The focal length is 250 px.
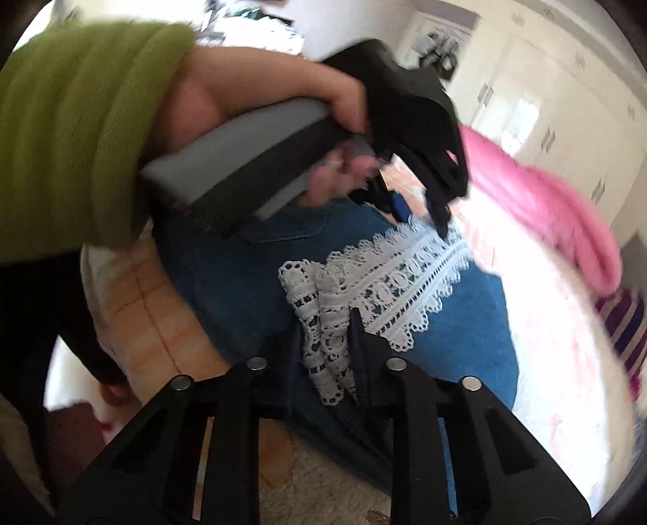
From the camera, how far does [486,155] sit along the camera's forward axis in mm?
678

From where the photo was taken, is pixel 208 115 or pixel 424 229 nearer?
pixel 208 115

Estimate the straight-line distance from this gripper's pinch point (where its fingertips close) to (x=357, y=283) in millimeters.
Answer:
31

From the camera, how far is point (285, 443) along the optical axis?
3.52 inches

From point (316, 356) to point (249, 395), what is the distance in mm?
52

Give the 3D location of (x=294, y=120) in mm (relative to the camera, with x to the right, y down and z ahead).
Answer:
(-11, -53, 86)

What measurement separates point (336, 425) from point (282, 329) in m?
0.055

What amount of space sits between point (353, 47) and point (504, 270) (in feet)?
1.100

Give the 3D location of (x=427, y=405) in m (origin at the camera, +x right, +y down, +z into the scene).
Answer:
(0.029, 0.041, 0.055)

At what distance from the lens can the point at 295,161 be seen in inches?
3.53

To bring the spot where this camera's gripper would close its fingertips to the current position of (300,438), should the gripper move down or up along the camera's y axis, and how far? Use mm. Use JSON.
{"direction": "down", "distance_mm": 47}

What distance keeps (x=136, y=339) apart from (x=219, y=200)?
0.327ft

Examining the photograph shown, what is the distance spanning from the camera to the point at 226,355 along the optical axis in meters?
0.110

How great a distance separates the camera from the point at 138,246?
0.449 feet

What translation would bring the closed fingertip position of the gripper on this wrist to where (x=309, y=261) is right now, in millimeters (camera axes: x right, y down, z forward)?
(-9, -35, 19)

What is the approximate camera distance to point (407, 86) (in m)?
0.094

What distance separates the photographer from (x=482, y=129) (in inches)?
76.21

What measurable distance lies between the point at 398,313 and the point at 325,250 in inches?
2.43

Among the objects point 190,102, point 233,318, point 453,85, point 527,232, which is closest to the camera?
point 190,102

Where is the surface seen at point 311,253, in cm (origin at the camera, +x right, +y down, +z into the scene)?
(-0.7, -0.3, 15.8)

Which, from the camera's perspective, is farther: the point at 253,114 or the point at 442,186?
the point at 442,186

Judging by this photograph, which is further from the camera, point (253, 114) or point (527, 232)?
point (527, 232)

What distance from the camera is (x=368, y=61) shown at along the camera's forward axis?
0.090m

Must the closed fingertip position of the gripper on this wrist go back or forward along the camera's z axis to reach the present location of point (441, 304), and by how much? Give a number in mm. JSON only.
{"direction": "forward", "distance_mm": 24}

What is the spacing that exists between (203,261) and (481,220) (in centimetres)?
45.8

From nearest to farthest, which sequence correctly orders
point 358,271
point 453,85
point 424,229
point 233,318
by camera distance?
point 233,318 < point 358,271 < point 424,229 < point 453,85

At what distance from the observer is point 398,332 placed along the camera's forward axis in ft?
0.423
